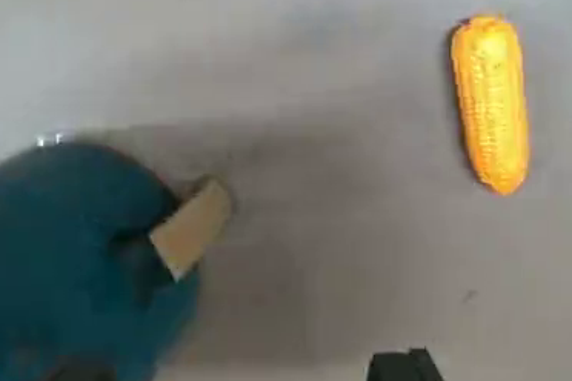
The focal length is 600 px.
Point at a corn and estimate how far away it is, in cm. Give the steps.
Position in the image: (486, 56)
Endpoints: (482, 15), (500, 192)
Span in pixels = sqrt((500 - 482)^2 + (192 - 15)^2) = 178 px
Physical span: about 13.1 cm
Distance from the camera = focal length * physical span / span in pixels = 600 * 13.1 / 178 = 44.2 cm
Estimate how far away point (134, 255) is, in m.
0.40
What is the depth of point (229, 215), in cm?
51.5
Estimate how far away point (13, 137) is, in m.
0.53
